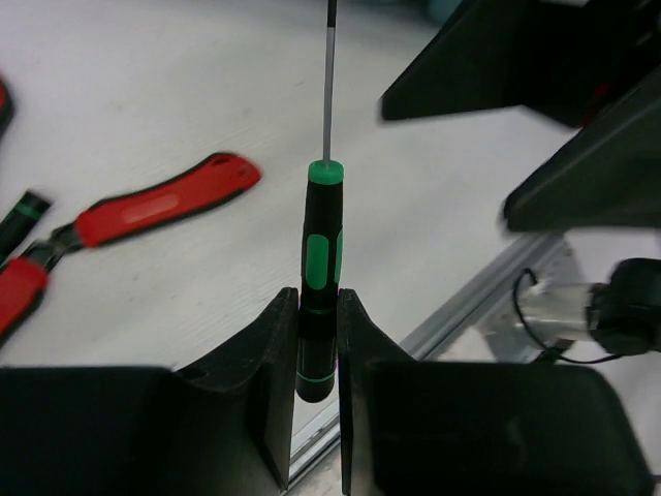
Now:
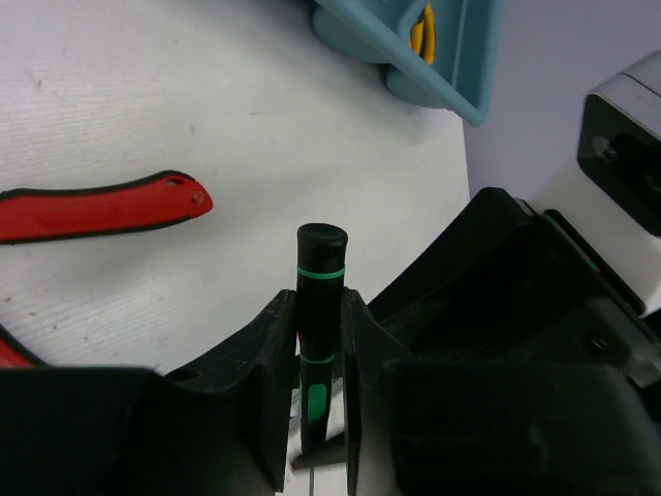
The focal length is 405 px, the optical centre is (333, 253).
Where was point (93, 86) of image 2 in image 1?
[156, 97]
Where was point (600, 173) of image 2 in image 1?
moved
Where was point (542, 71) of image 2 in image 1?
out of view
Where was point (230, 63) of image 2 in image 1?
[265, 44]
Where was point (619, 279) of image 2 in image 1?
moved
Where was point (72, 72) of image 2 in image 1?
[139, 91]
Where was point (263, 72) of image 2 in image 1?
[298, 43]
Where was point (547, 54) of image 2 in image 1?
out of view
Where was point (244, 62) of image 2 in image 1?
[277, 39]
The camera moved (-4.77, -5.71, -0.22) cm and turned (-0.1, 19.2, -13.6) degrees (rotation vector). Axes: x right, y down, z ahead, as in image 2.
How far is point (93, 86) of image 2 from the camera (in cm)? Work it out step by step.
In image 1: (156, 97)
Lens distortion: small
With the camera's turn undone = (156, 97) rotated by (0.1, -19.2, 13.6) degrees = (17, -3)
Parallax in y = -3 - 86 = -89 px
Pixels from centre = -3 - 253 = -256 px
Depth = (focal length * move down - pixels from centre * move ahead) / parallax = (405 * (-5.71) - (-256) * (-0.22)) / (-89) = (-2312.55 - 56.32) / (-89) = -2368.87 / (-89) = 26.6 cm
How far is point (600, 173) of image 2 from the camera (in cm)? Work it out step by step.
In image 1: it moved, so can't triangulate
Depth: about 14.3 cm
